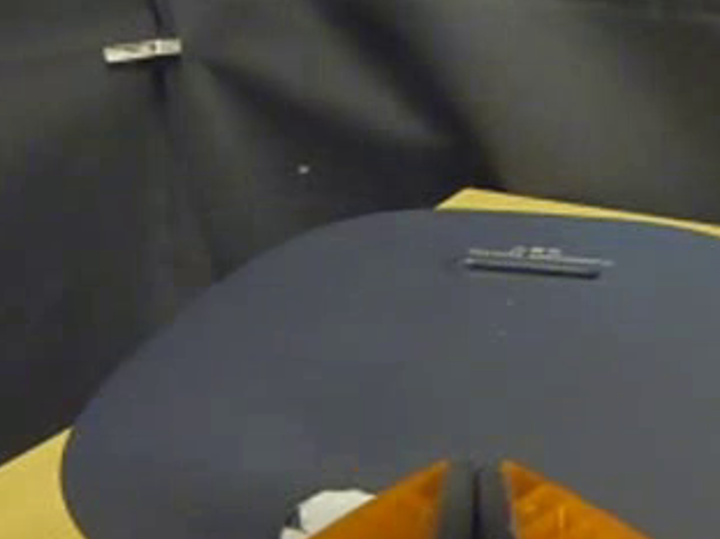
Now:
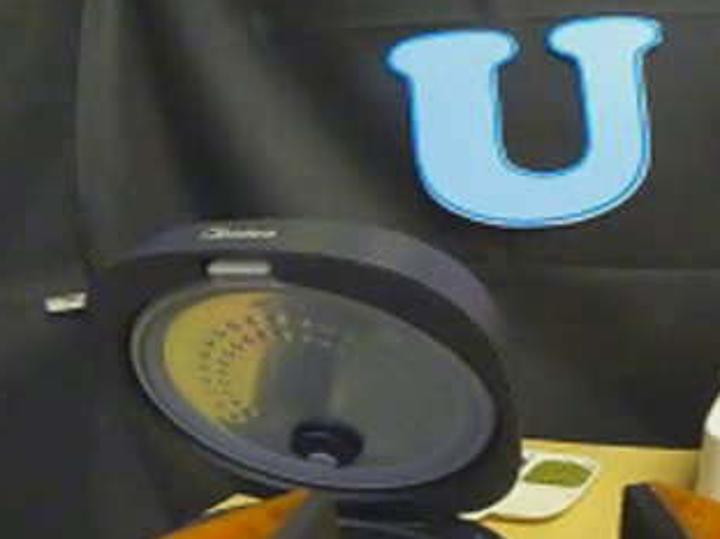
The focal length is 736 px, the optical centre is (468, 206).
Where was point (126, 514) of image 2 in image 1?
[190, 306]
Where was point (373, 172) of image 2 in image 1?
out of view
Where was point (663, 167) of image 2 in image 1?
out of view
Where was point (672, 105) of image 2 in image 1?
out of view
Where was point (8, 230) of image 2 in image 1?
out of view
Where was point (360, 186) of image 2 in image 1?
out of view
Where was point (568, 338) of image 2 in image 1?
out of view
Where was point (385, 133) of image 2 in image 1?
out of view
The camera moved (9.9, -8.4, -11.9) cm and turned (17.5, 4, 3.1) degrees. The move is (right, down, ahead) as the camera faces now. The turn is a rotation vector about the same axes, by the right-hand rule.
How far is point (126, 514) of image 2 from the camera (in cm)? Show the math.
Match in image 1: (190, 306)
Lens distortion: too large to triangulate
Estimated depth ≈ 109.1 cm
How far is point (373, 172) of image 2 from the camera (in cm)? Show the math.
Match in image 1: out of view, so can't triangulate
Estimated depth ≈ 97.5 cm
